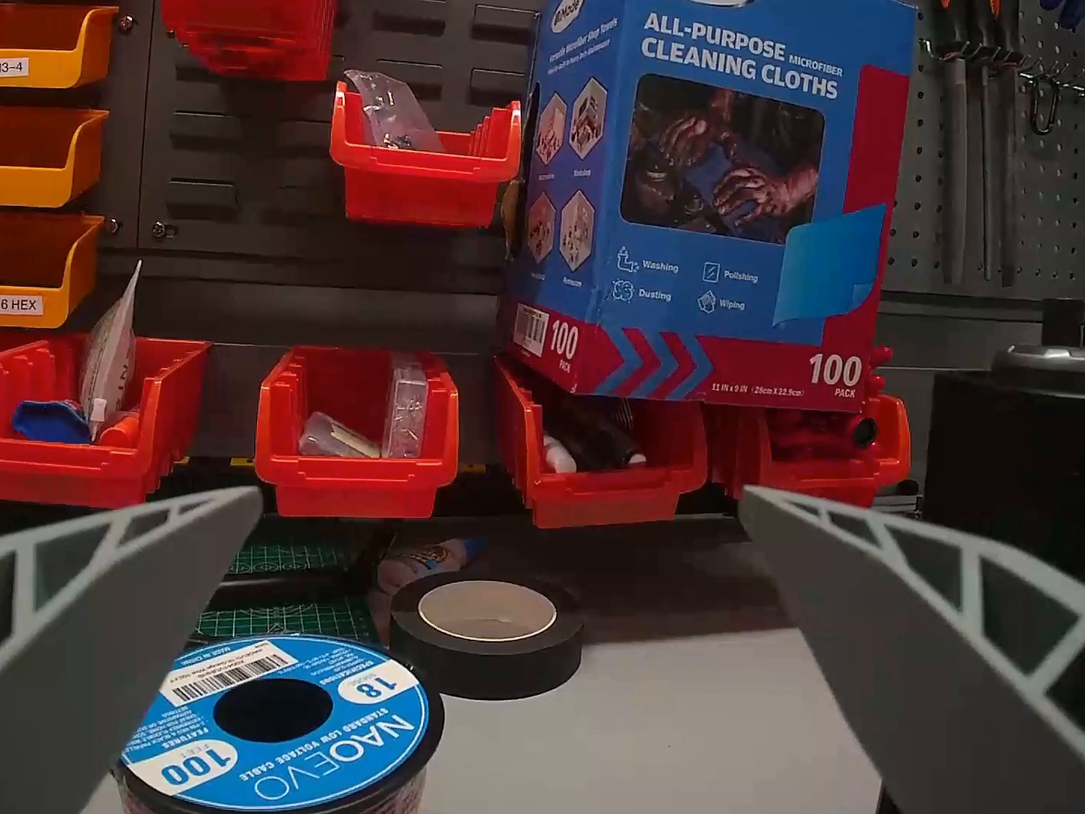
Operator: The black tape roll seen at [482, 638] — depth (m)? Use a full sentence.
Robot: Relative to the camera, the black tape roll seen at [482, 638] sits at a depth of 0.384 metres.
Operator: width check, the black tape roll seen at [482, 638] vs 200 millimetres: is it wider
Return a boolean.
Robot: False
